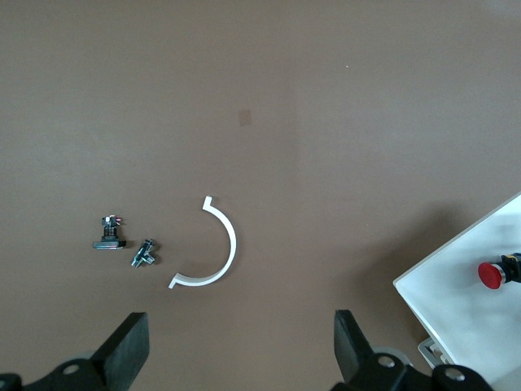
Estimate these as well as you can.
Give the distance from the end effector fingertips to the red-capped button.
44.9 cm.

